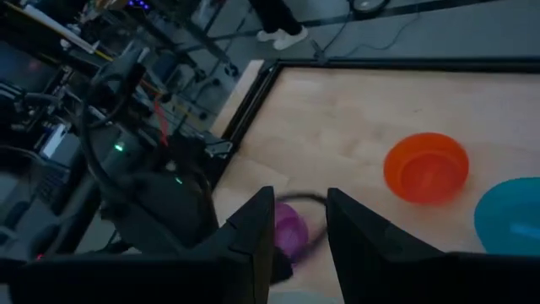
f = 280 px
Which way, and how far, should the hand shift sideways to be centered on the blue bowl @ (507, 212) (centimetres)?
=> right: 30.6
quick one: wrist camera frame, up or down for the fingers to point at the blue bowl @ (507, 212)
=> down
Could you estimate how far the orange bowl @ (426, 161) is from the fingertips of the gripper (centimetres)? Digits only.
=> 43.1
How much distance separates the camera from the blue bowl @ (507, 212) (centimetres)? Digits only.
=> 36.5
